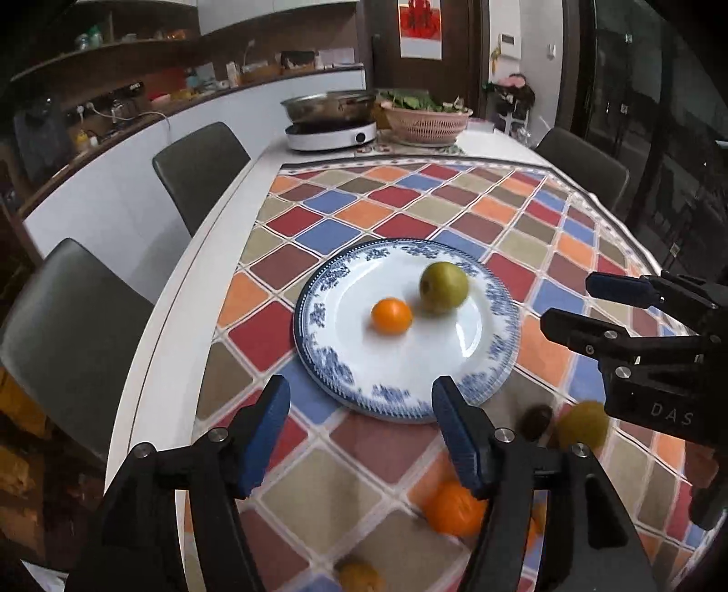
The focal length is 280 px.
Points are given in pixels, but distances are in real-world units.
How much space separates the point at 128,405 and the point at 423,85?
248.0cm

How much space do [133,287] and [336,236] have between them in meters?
0.811

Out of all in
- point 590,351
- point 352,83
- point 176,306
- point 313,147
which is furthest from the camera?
point 352,83

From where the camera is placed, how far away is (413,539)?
143 mm

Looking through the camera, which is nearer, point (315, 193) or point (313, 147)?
point (315, 193)

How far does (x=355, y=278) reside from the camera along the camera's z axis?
302 millimetres

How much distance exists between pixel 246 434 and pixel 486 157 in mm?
758

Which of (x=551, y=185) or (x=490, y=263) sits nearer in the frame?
(x=490, y=263)

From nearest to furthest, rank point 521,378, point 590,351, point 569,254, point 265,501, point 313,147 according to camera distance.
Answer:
point 590,351, point 265,501, point 521,378, point 569,254, point 313,147

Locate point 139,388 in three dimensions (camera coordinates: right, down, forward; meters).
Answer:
(-0.243, 0.086, 0.227)

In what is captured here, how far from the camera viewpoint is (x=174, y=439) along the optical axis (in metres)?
0.193

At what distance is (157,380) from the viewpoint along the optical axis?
0.767 ft

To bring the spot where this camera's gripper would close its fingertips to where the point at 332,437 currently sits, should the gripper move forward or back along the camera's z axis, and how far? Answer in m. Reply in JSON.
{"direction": "forward", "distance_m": 0.068}

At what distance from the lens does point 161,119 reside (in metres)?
0.718

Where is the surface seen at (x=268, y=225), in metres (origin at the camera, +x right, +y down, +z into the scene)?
(-0.144, -0.131, 0.404)

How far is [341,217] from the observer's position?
401mm

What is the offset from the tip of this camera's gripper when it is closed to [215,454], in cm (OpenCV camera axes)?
(-4.2, 0.7, -6.5)

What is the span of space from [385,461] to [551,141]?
3.231ft

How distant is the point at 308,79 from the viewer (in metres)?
1.282

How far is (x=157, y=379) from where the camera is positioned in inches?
9.25

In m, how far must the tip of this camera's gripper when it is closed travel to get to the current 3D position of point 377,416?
0.079

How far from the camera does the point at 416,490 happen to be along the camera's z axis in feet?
0.551

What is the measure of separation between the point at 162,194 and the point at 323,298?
1.017m

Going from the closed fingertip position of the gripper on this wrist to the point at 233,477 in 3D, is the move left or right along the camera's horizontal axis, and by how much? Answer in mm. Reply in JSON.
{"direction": "left", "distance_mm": 35}

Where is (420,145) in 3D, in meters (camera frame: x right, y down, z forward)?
(0.154, -0.425, 0.625)

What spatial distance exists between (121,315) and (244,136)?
5.072 feet
